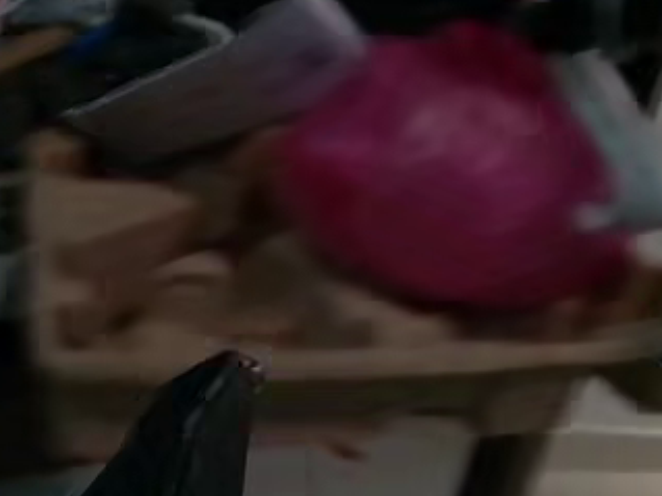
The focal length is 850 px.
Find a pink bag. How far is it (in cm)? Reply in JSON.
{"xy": [443, 175], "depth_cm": 39.5}
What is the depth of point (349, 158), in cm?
38.8
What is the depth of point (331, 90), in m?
0.41
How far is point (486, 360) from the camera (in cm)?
37.9
